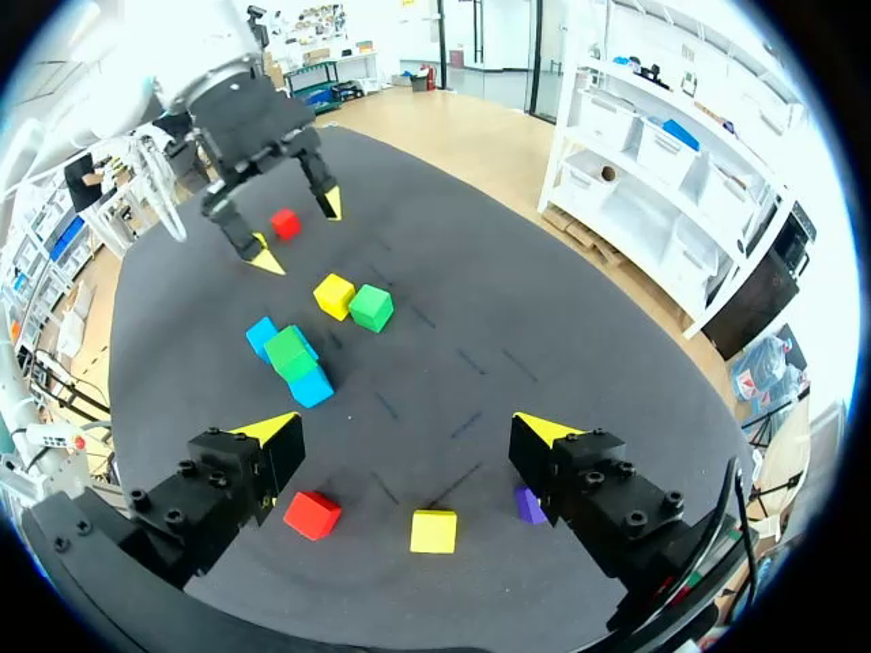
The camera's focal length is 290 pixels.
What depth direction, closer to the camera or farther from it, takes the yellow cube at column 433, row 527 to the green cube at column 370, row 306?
farther
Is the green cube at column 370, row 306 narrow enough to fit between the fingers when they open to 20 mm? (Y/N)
N
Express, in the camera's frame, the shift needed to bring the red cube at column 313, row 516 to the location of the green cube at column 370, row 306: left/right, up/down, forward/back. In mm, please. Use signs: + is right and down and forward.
[+33, -155, +100]
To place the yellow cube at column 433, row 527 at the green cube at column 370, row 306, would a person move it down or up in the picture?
up
